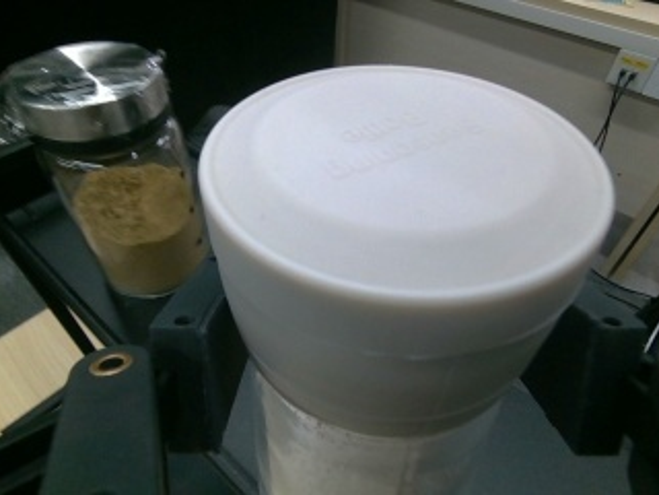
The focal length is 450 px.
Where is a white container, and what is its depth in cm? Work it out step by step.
Location: (410, 196)
Endpoints: (202, 156), (555, 319)
Size in pixels = sqrt((555 - 202)^2 + (319 - 156)^2) = 389 px
Physical size ≈ 5.4 cm
Depth = focal length * physical size / size in pixels = 450 * 5.4 / 389 = 6.2 cm
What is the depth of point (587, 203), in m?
0.060
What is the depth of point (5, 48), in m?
1.102
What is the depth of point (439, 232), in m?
0.056
